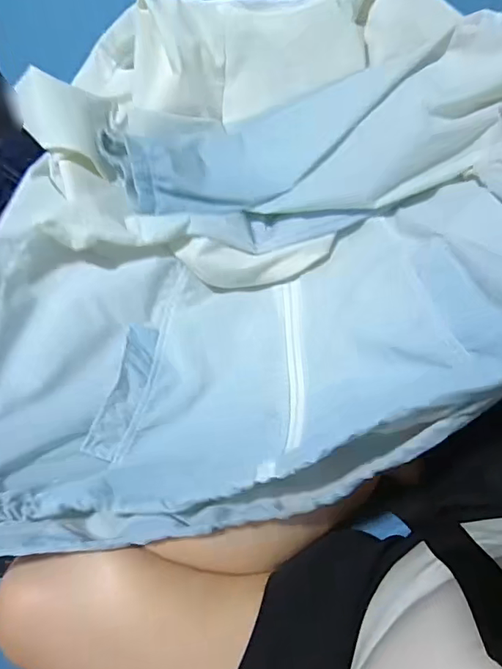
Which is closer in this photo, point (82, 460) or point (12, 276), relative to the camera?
point (82, 460)

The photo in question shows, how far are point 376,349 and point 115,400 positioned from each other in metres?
0.23

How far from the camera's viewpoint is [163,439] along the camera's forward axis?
43.0 cm

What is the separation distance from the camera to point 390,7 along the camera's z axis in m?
0.53

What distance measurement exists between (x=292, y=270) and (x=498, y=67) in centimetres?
25.8

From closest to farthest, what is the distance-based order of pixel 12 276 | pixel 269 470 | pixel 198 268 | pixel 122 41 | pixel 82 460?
pixel 269 470
pixel 82 460
pixel 12 276
pixel 198 268
pixel 122 41

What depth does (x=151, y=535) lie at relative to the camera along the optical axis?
336 millimetres

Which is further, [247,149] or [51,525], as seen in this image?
[247,149]

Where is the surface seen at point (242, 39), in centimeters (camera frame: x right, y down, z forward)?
(-0.4, -28.5, 52.7)

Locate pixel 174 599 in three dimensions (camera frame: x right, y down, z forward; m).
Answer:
(-0.058, 0.208, 0.348)

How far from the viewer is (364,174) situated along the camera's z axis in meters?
0.49

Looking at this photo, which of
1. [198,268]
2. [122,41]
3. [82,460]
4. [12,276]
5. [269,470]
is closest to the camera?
[269,470]

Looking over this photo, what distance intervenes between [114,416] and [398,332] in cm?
25.4

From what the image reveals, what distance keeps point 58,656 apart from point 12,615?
0.05 meters

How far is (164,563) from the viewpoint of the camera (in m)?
0.35

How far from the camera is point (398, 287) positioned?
1.343ft

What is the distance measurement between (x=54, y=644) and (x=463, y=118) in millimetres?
562

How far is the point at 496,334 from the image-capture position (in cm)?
33.1

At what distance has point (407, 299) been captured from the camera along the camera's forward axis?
39.8 centimetres

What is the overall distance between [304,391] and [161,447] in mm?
140

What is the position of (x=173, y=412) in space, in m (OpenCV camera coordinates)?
(-0.070, 0.079, 0.446)

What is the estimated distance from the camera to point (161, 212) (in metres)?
0.49

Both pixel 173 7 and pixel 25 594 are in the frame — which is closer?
pixel 25 594
